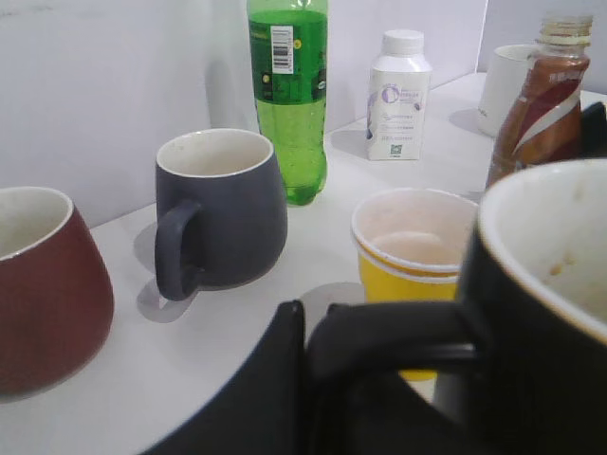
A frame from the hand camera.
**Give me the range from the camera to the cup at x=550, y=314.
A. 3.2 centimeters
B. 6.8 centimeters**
B

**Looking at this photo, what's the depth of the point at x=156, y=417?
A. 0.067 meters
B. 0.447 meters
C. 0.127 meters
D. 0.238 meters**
D

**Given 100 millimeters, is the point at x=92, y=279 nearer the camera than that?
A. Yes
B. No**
B

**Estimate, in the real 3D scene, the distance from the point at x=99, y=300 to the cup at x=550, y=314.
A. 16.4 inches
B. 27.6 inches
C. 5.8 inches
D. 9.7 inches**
D

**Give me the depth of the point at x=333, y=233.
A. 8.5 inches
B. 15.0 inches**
B

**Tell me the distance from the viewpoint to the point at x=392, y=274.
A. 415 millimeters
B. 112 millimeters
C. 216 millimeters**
C

